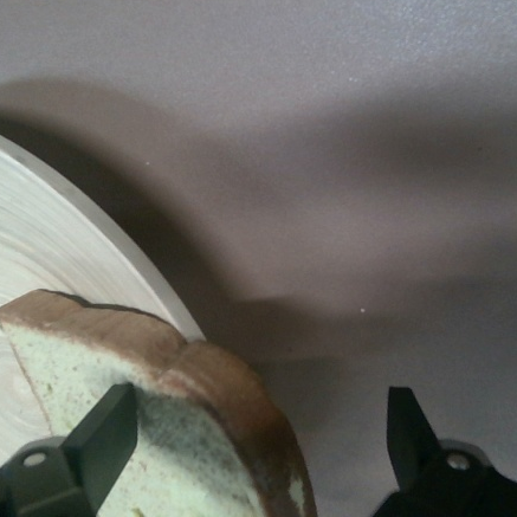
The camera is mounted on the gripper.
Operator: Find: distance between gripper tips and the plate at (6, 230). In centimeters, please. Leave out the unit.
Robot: 13
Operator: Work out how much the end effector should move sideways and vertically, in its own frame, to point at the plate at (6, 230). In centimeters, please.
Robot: left by 11, up by 6
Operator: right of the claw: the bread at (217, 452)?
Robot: No.
